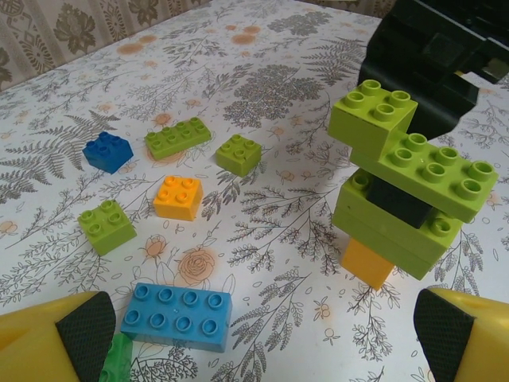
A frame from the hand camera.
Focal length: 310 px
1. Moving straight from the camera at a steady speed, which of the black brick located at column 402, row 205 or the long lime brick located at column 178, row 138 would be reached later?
the long lime brick
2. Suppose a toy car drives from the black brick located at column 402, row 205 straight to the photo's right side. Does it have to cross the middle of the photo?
no
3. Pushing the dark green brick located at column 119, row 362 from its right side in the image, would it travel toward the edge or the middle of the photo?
the edge
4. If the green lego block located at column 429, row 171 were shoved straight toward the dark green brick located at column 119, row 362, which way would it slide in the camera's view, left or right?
left
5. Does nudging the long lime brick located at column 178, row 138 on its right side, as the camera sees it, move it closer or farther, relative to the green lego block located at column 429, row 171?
farther
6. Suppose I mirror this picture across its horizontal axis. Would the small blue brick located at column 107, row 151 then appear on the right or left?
left
